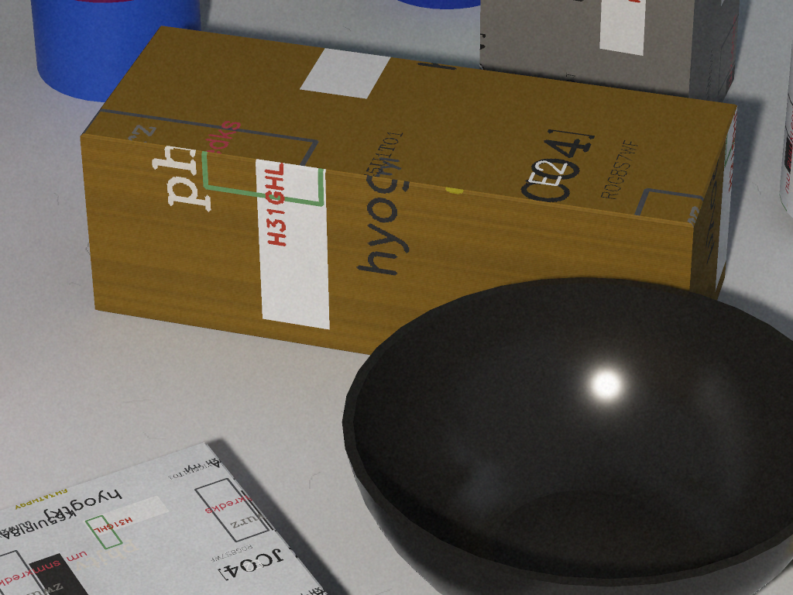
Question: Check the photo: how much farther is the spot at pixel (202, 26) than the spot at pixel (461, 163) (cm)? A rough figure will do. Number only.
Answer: 20

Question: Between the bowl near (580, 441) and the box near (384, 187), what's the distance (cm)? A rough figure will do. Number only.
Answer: 9

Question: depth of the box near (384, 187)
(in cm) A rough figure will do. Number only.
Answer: 80

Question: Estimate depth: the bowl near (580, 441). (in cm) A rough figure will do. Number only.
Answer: 79

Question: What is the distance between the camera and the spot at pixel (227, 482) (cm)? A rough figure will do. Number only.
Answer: 75

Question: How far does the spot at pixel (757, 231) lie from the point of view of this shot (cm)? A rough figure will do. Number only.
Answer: 89

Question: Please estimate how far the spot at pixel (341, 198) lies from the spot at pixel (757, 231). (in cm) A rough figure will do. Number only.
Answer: 16

